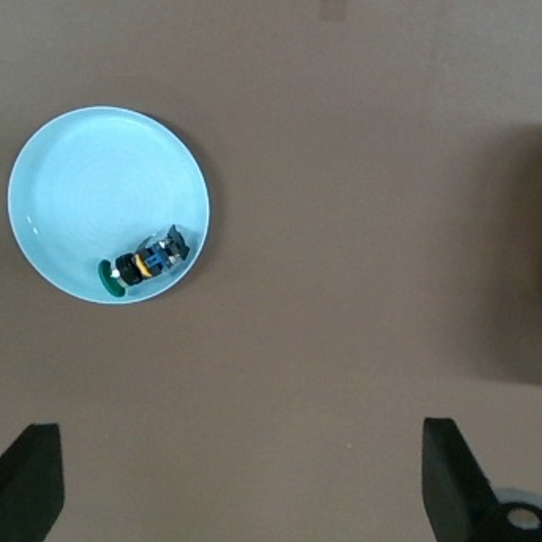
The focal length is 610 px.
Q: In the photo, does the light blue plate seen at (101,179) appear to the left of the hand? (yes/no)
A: Yes.
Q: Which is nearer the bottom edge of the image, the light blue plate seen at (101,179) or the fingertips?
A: The fingertips.
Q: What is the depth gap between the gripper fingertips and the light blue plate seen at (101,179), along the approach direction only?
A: Approximately 0.410 m.
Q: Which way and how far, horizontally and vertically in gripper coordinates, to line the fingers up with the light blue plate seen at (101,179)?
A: Left 0.160 m and up 0.047 m.
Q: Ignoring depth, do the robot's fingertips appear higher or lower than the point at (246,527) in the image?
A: Higher.
